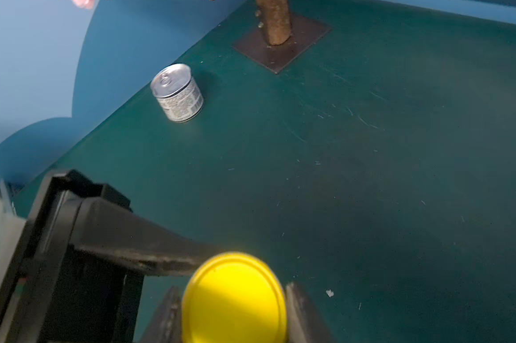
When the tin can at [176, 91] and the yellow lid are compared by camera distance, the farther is the tin can.
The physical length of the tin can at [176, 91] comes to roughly 0.10 metres.
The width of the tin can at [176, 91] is 0.07 metres.
